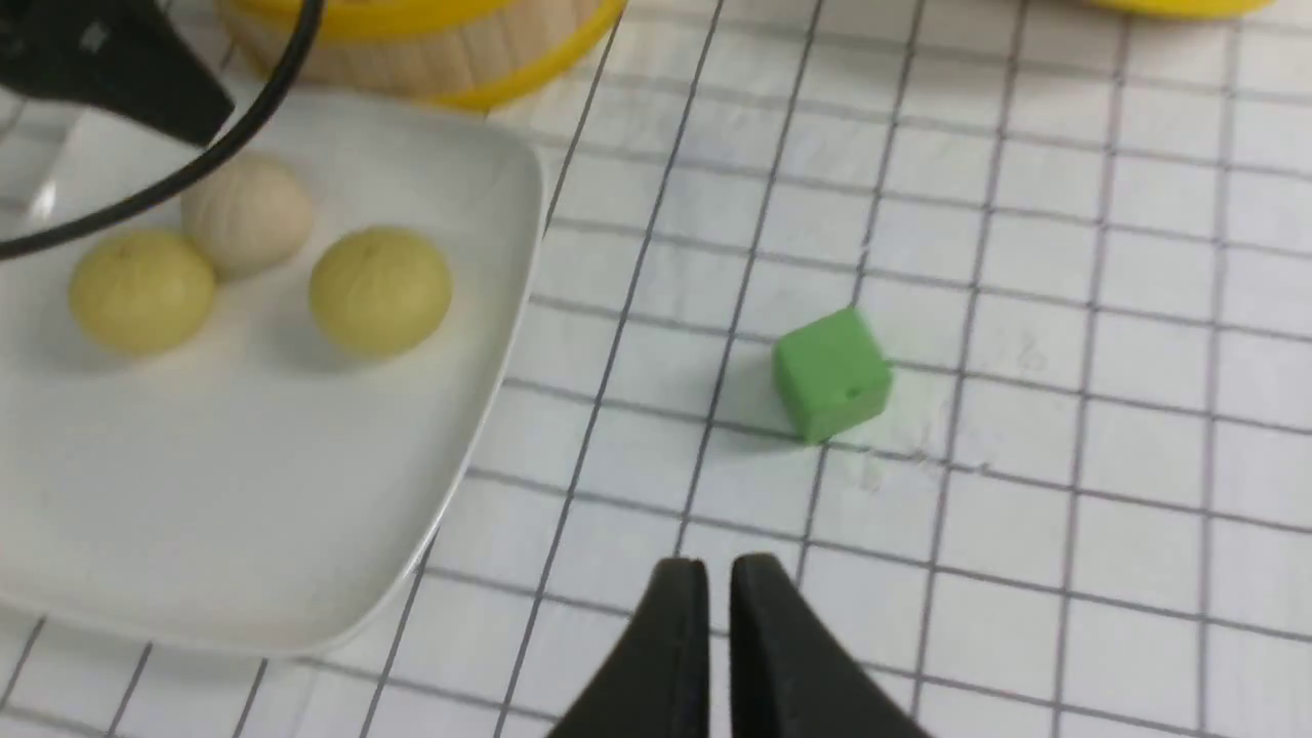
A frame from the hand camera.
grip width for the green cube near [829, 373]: 1.7 inches
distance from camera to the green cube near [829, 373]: 13.1 inches
